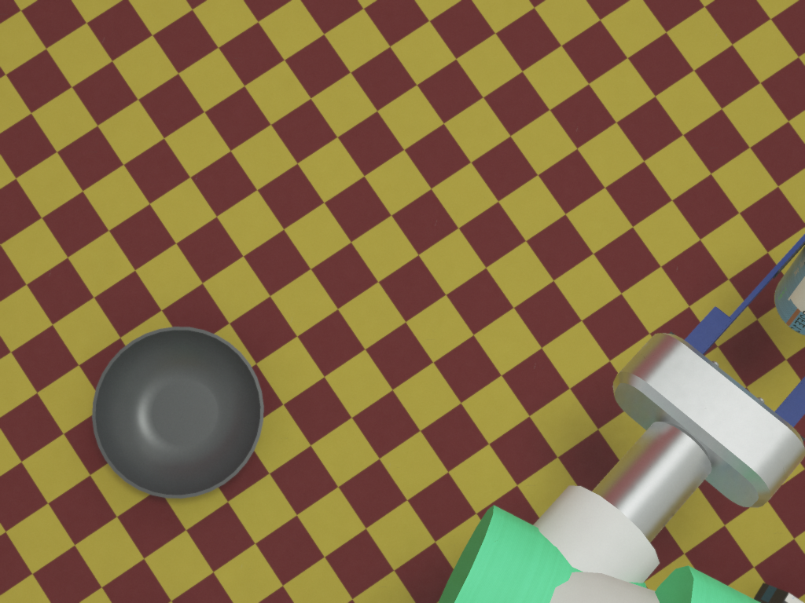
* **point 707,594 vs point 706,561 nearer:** Point 707,594
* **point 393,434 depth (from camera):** 111.7cm
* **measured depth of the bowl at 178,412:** 111.4cm
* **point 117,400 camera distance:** 110.2cm
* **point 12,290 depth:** 113.1cm
